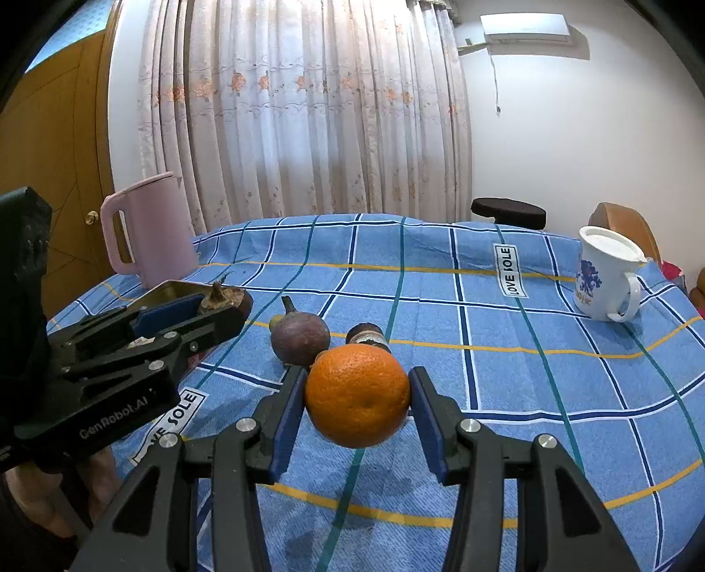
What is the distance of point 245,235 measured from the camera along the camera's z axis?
0.49 meters

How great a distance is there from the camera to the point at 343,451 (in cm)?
15.8

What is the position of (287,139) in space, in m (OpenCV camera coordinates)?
(-0.331, -0.793, 1.107)

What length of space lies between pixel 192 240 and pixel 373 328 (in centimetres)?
56.2

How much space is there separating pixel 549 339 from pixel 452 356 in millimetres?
112

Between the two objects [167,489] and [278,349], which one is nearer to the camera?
[167,489]

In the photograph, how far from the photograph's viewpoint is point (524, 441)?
0.222 ft

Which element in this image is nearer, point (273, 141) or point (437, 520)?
point (437, 520)

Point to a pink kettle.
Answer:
[148, 232]

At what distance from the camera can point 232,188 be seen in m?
1.02

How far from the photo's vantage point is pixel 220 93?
80.0cm

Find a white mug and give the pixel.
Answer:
[606,274]

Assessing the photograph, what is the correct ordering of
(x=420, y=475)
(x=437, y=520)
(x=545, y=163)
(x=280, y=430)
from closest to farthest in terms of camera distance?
1. (x=280, y=430)
2. (x=437, y=520)
3. (x=420, y=475)
4. (x=545, y=163)

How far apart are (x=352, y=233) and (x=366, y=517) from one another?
0.38m

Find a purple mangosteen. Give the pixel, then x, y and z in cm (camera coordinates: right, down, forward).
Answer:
(300, 337), at (-4.4, 2.7, 21.2)

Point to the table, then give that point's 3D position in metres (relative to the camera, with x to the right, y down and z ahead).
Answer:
[551, 396], at (0.156, 0.074, 0.164)

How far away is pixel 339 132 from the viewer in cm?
123.9

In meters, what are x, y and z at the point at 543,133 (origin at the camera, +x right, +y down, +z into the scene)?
(1.577, -1.419, 1.510)

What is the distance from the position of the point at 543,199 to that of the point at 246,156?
2269 mm

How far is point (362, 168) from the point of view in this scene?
1.40 metres

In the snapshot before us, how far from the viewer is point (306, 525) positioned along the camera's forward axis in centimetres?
11.1
